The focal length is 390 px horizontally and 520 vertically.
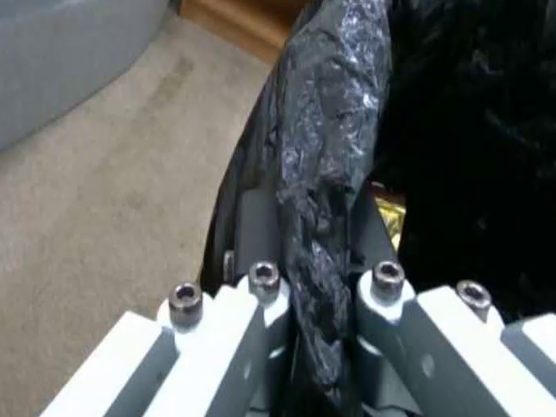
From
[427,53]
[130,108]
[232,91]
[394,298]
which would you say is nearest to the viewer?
[394,298]

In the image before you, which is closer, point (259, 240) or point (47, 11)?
point (259, 240)

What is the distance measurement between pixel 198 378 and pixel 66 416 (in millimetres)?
22

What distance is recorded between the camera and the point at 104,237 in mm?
616

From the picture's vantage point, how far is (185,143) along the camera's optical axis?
841 millimetres

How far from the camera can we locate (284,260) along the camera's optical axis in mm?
98

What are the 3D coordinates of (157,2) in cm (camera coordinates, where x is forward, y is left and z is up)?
(95.7, 30.3, 38.8)

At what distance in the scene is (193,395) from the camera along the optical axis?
2.63 inches

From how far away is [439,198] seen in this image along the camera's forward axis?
23.8 cm

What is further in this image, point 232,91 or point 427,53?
point 232,91

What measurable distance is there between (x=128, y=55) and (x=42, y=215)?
40.3cm

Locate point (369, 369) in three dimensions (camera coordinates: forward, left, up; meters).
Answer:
(0.095, -0.022, -0.028)

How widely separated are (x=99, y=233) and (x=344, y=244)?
598 mm

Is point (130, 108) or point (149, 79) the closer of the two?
point (130, 108)

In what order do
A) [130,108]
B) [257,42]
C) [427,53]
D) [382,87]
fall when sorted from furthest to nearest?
[257,42] → [130,108] → [427,53] → [382,87]

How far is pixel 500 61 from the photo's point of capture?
0.184 m

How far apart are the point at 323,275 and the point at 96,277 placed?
1.822ft

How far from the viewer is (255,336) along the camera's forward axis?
0.084m

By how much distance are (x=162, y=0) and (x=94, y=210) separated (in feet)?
1.823

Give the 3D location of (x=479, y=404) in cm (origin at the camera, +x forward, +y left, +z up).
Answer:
(6.6, -3.3, -2.4)

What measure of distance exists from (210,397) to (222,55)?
3.820ft

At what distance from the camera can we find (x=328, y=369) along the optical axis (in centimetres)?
8.9

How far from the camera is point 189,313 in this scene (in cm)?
8.7
